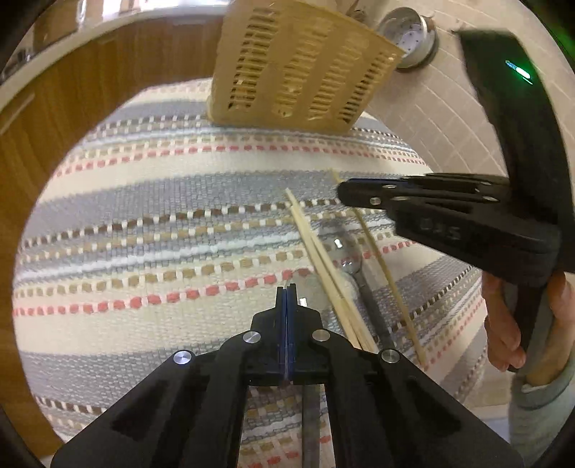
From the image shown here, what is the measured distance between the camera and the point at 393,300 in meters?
0.17

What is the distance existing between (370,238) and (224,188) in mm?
137

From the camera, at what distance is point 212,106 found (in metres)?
0.19

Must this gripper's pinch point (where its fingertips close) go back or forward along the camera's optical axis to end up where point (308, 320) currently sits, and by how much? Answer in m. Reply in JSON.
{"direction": "back", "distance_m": 0.037}

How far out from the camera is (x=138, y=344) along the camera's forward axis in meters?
0.10

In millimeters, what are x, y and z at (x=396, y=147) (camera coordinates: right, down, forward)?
(180, -149, 310)

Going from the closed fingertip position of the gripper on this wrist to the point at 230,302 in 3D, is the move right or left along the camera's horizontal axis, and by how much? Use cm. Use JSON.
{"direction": "left", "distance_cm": 3.6}

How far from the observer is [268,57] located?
0.14 meters

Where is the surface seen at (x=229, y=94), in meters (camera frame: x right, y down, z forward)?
(-0.055, -0.137, 0.173)

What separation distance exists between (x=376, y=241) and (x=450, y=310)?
13.2cm

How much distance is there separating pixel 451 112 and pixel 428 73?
6.66 inches

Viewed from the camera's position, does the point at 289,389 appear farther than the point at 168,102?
No

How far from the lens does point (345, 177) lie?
0.733 ft

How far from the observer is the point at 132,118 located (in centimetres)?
16.7

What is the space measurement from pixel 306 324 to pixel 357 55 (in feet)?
0.76

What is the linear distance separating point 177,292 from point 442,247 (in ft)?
0.47

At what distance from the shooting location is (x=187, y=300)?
0.403 ft

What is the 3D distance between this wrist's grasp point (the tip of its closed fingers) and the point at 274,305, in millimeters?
16

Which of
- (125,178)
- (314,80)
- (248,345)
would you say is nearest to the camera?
(248,345)

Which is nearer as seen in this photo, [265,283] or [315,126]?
[265,283]

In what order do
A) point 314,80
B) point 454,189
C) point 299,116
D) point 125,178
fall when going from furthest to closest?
point 299,116 > point 314,80 > point 125,178 > point 454,189

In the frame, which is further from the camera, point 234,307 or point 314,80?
point 314,80

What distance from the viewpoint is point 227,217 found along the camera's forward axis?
158mm

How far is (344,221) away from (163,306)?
15.9 centimetres

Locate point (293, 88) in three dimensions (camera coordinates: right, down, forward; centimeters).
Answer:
(0.5, -14.7, 18.0)

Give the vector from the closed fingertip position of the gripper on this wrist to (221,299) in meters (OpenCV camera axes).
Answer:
(-0.041, 0.003, 0.000)

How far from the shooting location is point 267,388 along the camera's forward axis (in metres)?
0.11
